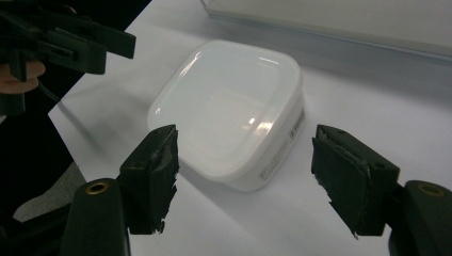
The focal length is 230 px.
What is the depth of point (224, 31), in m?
0.33
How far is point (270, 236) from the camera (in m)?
0.19
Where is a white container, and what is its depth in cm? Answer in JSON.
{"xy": [229, 98], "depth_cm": 18.6}
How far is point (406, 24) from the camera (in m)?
0.20
